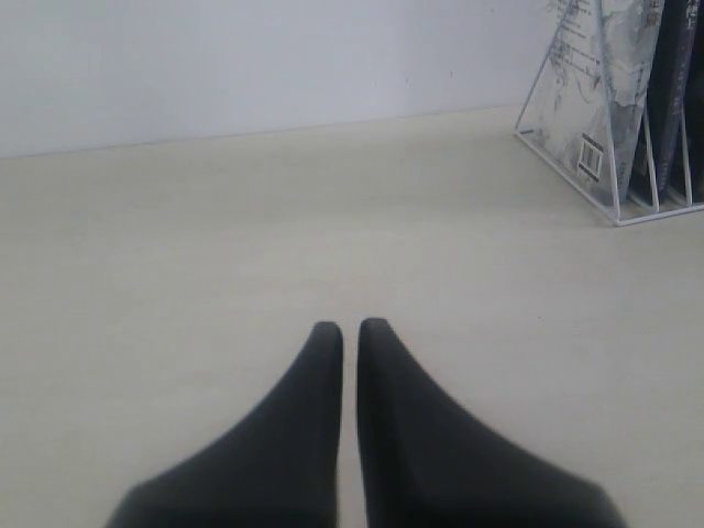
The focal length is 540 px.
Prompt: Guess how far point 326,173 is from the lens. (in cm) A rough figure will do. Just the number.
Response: 58

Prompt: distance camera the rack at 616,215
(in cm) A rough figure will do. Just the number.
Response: 46

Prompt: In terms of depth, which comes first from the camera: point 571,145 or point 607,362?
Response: point 607,362

